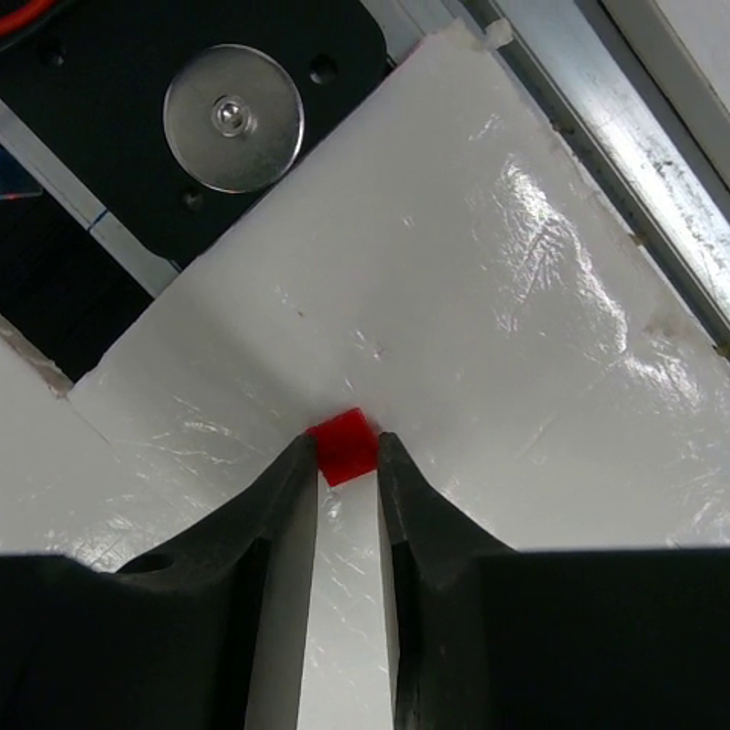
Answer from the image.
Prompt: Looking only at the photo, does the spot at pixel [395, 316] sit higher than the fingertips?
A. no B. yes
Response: B.

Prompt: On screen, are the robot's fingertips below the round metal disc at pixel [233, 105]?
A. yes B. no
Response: A.

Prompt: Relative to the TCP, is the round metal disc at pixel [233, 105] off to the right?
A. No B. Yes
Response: A.

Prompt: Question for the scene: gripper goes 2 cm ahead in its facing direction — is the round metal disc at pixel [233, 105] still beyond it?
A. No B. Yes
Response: B.

